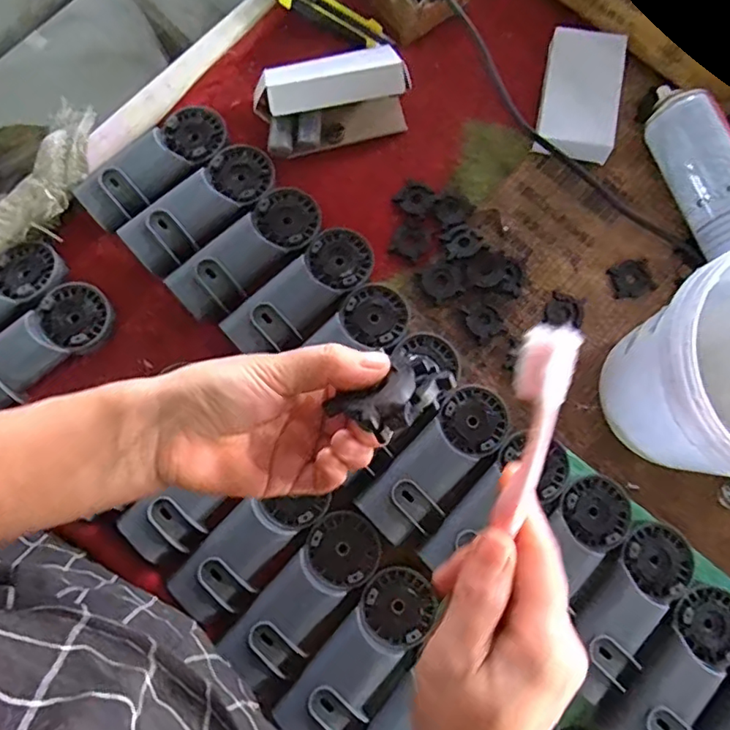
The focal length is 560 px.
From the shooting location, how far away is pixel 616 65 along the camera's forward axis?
0.57 m

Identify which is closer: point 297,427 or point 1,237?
point 297,427

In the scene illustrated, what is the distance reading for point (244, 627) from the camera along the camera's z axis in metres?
0.47

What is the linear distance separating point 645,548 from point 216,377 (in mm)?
429

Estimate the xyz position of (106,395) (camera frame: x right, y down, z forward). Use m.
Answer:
(-0.120, 0.014, 0.258)

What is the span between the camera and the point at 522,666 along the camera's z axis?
217mm

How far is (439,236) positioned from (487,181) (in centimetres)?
8.2

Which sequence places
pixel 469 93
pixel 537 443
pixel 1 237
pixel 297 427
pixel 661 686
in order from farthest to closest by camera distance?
pixel 469 93, pixel 1 237, pixel 661 686, pixel 297 427, pixel 537 443

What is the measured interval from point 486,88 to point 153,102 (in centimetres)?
35.2

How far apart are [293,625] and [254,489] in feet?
0.77

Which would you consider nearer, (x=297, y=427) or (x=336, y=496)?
(x=297, y=427)

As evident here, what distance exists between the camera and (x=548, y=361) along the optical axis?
0.22 metres

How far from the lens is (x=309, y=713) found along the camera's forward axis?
44.8cm

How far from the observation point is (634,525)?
1.643 feet

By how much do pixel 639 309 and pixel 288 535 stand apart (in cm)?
40.1

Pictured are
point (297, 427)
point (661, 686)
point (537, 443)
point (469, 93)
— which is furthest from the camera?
point (469, 93)

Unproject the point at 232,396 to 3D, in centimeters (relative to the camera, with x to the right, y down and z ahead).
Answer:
(-5.9, 1.4, 25.0)

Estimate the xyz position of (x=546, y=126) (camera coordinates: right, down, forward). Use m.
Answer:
(0.187, -0.247, 0.577)

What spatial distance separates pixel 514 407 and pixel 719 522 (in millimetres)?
208

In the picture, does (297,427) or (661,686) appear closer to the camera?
(297,427)

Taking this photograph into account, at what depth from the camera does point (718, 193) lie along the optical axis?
512 mm

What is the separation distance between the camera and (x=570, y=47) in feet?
1.92

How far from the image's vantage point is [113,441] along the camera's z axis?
252 millimetres
